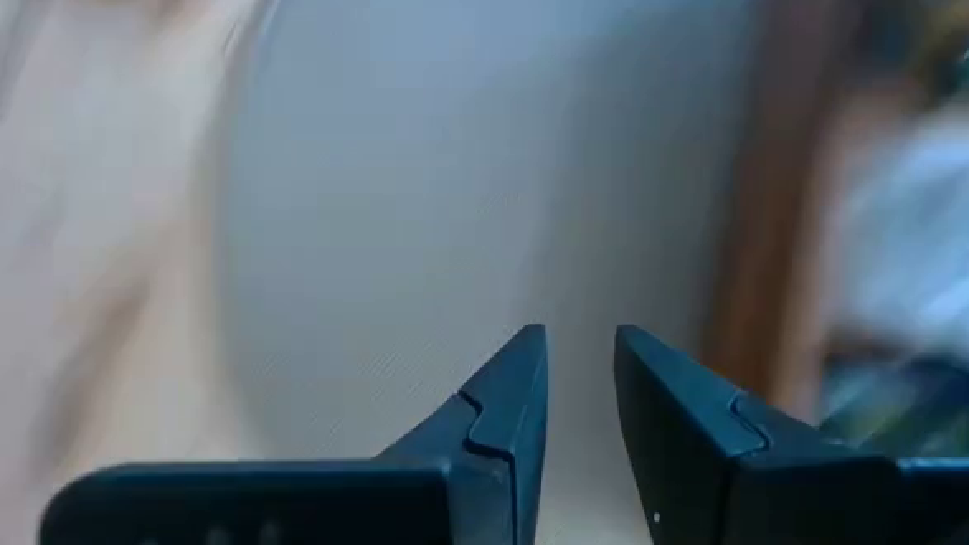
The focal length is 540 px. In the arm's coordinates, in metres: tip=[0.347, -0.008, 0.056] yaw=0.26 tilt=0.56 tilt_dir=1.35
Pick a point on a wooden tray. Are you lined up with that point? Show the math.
Wooden tray: pixel (776, 203)
Spot straight below the gripper: (511, 337)
Gap right in the picture ≈ 0.084 m
Gap up in the picture ≈ 0.044 m
Picture right, in the arm's axes = (cos(yaw), sin(yaw)) = (cos(0.26), sin(0.26)) = (0.966, 0.257)
Picture up, in the arm's axes = (-sin(yaw), cos(yaw)) = (-0.257, 0.966)
Move = gap right * picture right + gap up * picture up = 0.084 * (0.966, 0.257) + 0.044 * (-0.257, 0.966) = (0.070, 0.064) m
Target = tip + move = (0.347, -0.008) + (0.070, 0.064) = (0.417, 0.056) m
Distance to move = sqrt(0.070^2 + 0.064^2) = 0.095 m
Lined up (within 0.02 m)? 0.095 >= 0.02, so no
